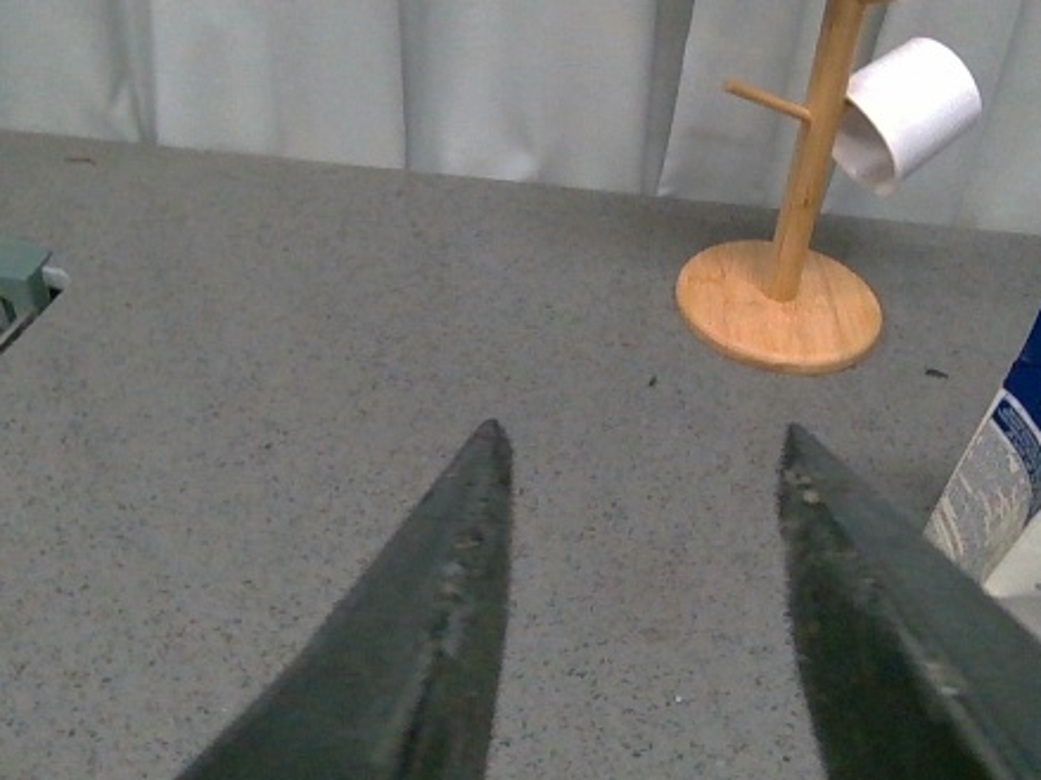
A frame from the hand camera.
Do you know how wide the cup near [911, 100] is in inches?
2.4 inches.
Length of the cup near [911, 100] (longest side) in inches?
3.6 inches.
